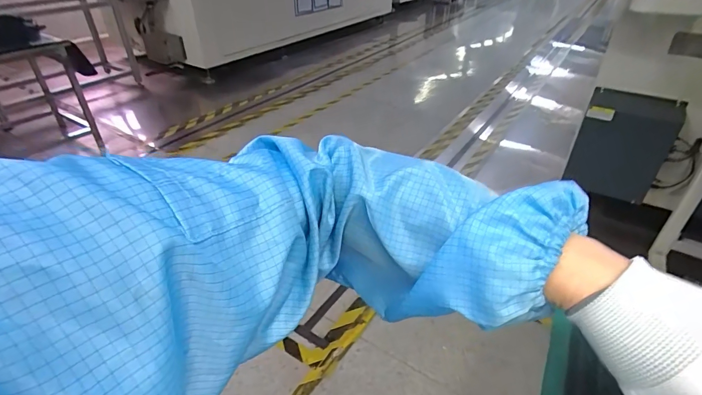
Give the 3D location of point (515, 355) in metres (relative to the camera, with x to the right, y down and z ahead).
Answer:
(0.501, 0.480, 1.168)

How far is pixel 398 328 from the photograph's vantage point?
1.250 m

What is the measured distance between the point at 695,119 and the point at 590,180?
41.1 cm

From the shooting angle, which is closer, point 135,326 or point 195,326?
point 135,326

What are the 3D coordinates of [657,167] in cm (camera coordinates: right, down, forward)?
(124.5, -12.4, 154.6)

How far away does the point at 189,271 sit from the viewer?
0.620 ft

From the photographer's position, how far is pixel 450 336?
1.251m

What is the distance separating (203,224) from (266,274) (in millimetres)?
50

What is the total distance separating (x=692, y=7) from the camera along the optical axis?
1.190 m

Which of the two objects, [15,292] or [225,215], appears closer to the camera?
[15,292]

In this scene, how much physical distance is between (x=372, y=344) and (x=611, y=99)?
1.356m

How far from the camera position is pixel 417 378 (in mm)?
1125

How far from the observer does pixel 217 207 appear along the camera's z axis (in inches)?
8.56

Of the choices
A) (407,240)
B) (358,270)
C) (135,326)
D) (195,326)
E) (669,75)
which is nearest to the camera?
(135,326)

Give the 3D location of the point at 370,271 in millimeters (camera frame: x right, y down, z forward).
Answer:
(18, 69, 358)

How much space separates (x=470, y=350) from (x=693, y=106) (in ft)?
4.345

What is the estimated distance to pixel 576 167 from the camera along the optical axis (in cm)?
169.2

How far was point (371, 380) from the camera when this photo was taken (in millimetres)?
1110

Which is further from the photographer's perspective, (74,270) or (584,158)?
(584,158)

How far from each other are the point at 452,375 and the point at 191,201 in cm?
113.6

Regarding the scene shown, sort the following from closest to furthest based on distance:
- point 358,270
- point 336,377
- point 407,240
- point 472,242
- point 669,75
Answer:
point 472,242, point 407,240, point 358,270, point 336,377, point 669,75

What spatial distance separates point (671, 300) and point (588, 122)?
63.44 inches

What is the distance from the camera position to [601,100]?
1.554 metres
